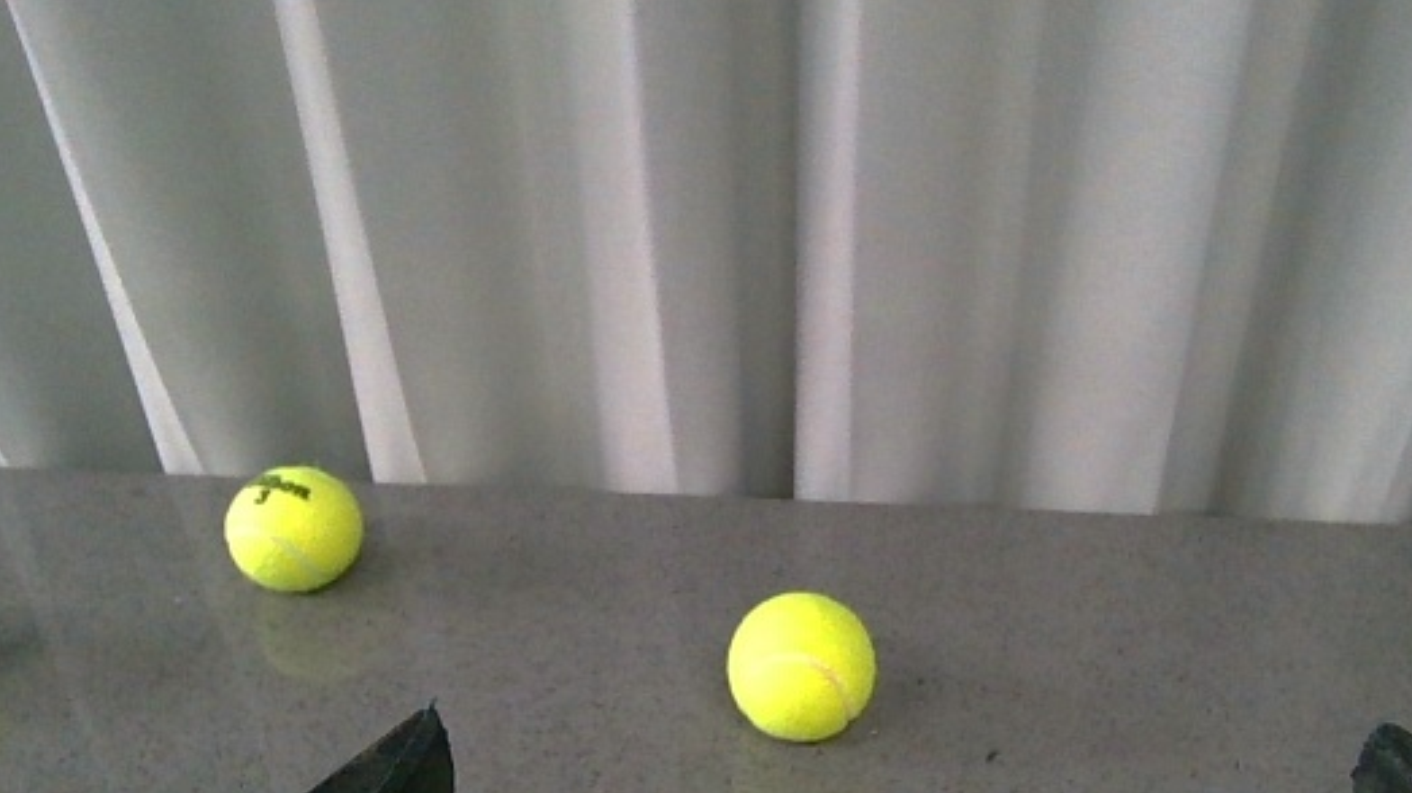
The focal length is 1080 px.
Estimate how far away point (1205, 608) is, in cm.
59.8
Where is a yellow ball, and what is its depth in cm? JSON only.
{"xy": [292, 521], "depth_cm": 56.3}
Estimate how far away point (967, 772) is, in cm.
48.4
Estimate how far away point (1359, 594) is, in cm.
61.0
